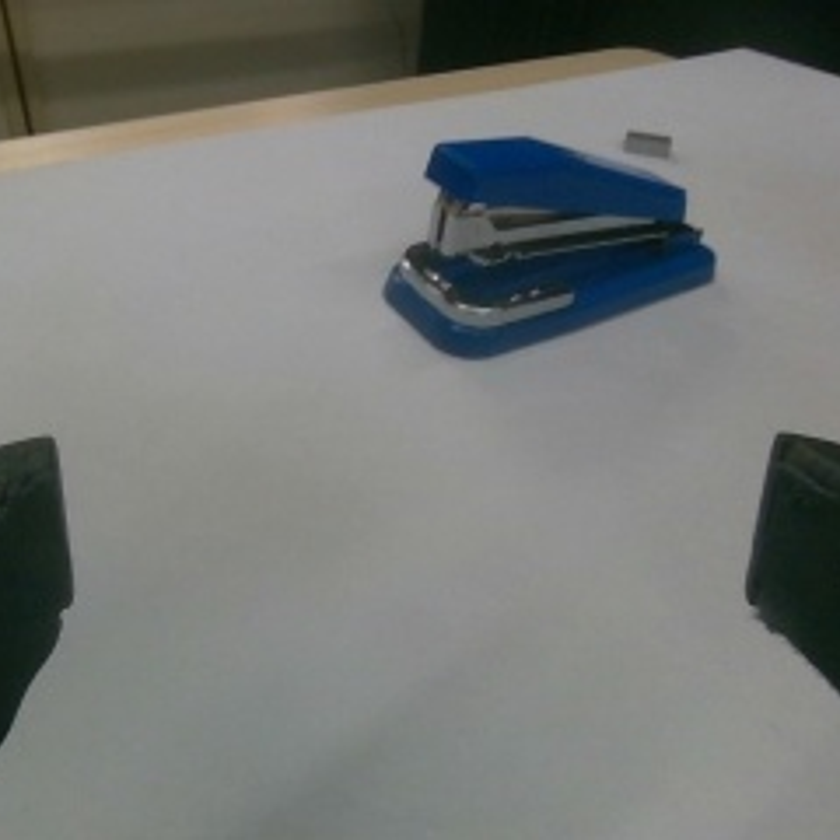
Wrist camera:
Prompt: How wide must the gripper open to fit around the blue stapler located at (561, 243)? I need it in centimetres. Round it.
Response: 7cm

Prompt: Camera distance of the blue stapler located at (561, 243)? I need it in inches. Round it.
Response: 11in

